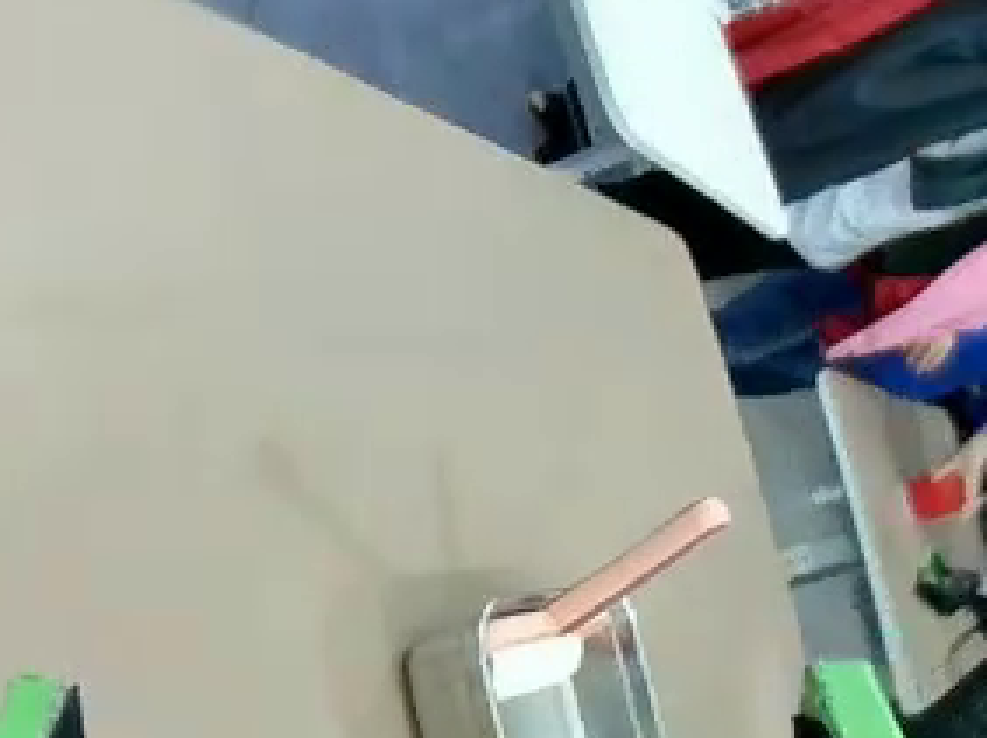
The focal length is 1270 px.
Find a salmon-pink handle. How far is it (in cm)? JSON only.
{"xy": [694, 522], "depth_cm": 61.8}
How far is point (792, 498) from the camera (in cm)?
199.9
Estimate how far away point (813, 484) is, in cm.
199.0
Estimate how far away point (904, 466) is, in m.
2.31
